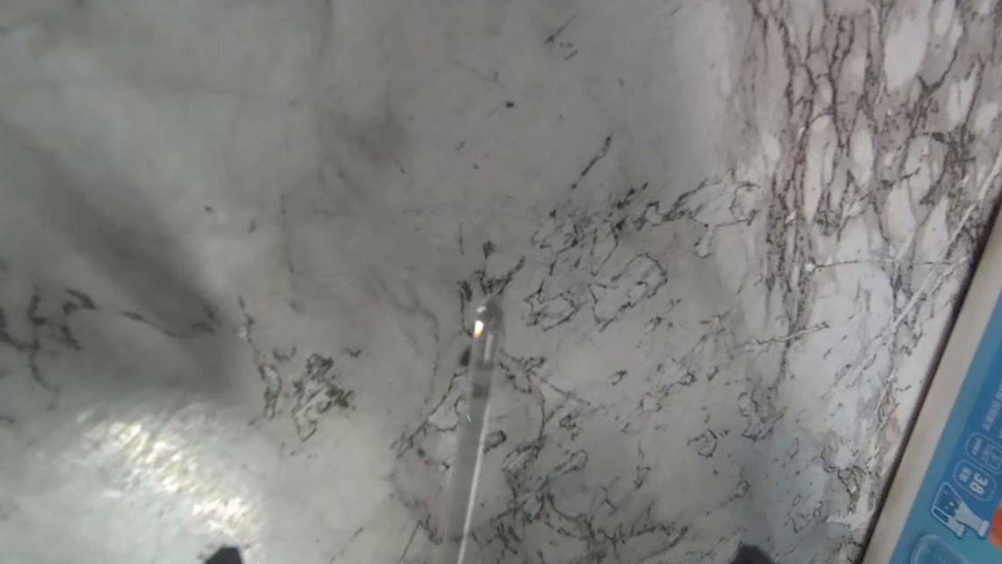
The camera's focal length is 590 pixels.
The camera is 10.5 cm above the table.
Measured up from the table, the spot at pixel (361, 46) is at 0.0 cm.
